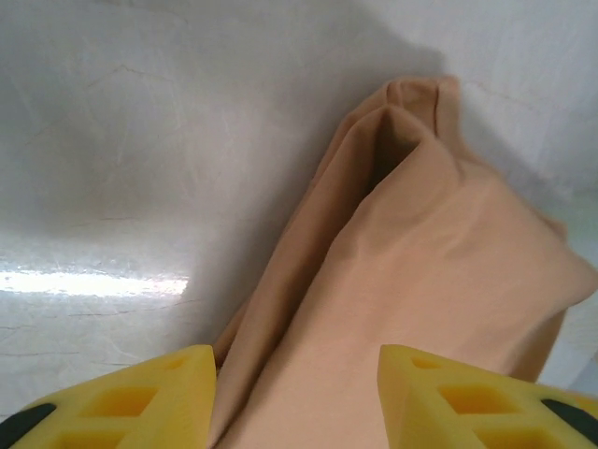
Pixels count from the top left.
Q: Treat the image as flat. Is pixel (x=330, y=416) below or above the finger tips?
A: below
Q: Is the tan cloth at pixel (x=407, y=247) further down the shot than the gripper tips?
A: no
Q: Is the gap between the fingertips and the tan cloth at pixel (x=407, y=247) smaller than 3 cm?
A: no
